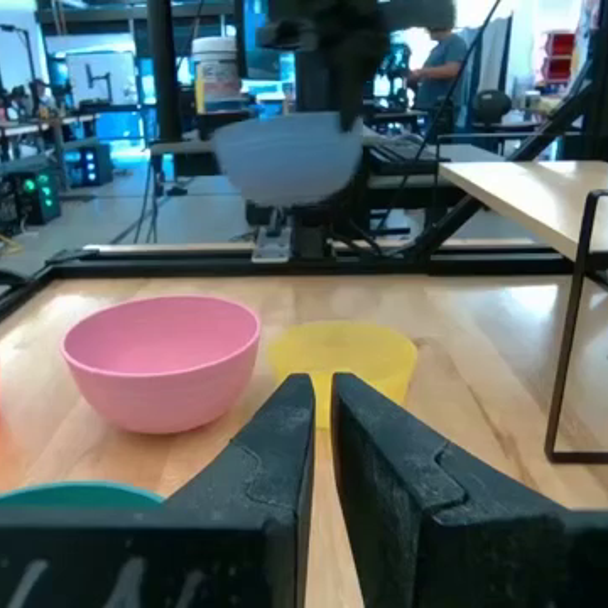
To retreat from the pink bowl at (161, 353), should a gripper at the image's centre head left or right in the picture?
right

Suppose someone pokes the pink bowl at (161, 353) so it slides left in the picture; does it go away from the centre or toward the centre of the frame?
away from the centre

